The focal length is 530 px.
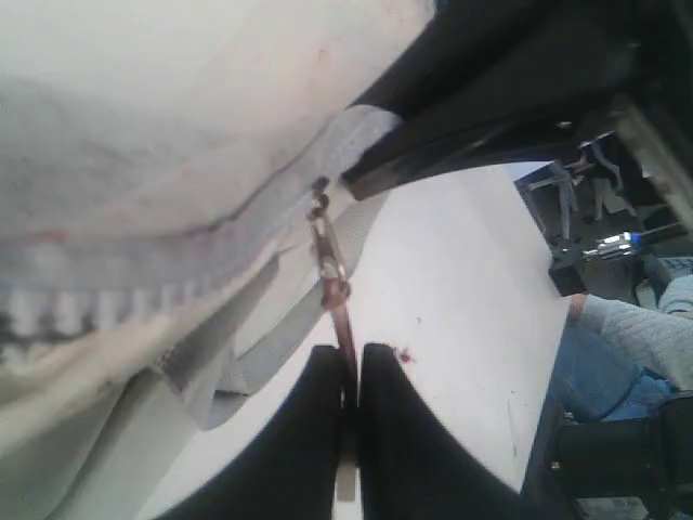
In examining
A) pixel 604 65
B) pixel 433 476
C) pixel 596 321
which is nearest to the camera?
pixel 433 476

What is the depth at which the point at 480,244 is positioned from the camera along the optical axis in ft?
1.959

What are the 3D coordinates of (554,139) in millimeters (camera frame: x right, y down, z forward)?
(69, -32, 177)

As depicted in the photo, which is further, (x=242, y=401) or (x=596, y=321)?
(x=596, y=321)

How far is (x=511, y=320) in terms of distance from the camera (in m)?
0.584

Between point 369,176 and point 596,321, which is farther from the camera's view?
point 596,321

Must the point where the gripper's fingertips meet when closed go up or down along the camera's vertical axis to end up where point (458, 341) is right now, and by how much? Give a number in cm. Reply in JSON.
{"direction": "down", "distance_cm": 6.6}

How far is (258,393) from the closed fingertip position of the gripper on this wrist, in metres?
0.209

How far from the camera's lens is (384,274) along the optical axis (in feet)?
1.459

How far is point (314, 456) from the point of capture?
7.4 cm

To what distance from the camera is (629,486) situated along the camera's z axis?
1.579 ft

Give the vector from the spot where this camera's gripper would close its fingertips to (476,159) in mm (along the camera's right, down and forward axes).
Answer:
(41, -57, 54)

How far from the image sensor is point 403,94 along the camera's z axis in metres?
0.159

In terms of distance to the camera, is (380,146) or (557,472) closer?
(380,146)

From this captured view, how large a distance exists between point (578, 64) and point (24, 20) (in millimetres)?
296

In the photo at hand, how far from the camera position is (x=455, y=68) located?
0.502ft

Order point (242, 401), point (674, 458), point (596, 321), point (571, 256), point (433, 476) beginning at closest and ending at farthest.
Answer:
point (433, 476) → point (242, 401) → point (674, 458) → point (571, 256) → point (596, 321)

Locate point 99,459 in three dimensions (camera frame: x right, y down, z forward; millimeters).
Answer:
(-105, 95, 229)

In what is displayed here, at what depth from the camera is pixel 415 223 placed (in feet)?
1.672

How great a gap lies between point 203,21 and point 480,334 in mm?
370

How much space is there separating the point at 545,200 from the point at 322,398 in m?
2.861

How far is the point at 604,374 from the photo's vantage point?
1.010m

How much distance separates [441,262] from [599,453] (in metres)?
0.227

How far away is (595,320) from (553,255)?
39.1cm

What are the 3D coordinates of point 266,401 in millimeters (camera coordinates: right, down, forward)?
(-47, 98, 316)

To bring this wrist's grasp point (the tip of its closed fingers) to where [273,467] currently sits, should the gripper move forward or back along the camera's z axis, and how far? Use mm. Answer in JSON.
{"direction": "back", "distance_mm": 49}

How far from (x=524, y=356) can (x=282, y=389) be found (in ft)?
1.109
